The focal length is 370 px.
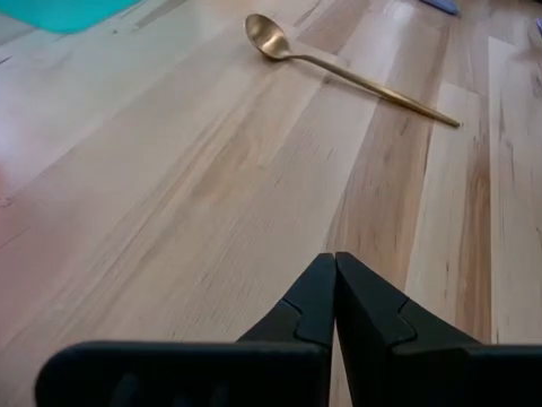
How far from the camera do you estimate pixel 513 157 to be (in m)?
0.248

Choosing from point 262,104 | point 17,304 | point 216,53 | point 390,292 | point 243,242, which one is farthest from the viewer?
point 216,53

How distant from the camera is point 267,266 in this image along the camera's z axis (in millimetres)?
163

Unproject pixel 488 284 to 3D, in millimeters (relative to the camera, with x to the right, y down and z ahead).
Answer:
(110, 41, 174)

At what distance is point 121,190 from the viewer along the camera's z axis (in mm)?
178

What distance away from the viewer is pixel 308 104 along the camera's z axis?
247 millimetres

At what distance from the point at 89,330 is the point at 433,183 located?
191 mm

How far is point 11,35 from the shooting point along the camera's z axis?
240mm

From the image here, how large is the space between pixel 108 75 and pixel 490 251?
24.4cm

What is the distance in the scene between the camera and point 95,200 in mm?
172

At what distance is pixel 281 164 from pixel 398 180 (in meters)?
0.070

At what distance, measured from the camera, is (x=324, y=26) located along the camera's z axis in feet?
1.075

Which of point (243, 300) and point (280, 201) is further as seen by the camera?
point (280, 201)

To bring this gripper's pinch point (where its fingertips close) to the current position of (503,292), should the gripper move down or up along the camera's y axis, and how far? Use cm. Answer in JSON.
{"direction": "down", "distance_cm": 2.4}

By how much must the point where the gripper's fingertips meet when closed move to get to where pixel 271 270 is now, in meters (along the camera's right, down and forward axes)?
(-0.019, 0.010, 0.054)

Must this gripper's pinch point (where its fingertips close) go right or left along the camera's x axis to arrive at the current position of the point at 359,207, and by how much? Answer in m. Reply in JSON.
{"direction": "right", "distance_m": 0.028}

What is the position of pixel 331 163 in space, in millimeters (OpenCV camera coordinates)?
(36, -24, 214)

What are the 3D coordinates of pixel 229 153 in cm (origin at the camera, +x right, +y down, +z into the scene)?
(-2.2, -2.8, 20.5)

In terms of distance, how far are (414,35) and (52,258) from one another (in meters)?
0.359

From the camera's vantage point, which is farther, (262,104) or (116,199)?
(262,104)

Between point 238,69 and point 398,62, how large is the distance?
0.475 feet

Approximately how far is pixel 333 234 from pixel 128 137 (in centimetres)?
11.9

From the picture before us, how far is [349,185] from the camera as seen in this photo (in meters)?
0.203

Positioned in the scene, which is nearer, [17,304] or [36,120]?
[17,304]

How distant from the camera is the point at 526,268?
0.185 metres

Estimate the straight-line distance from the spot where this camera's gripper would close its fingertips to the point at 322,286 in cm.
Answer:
3.0

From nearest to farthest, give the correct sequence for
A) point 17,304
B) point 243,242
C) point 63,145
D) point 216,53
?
point 17,304 → point 243,242 → point 63,145 → point 216,53
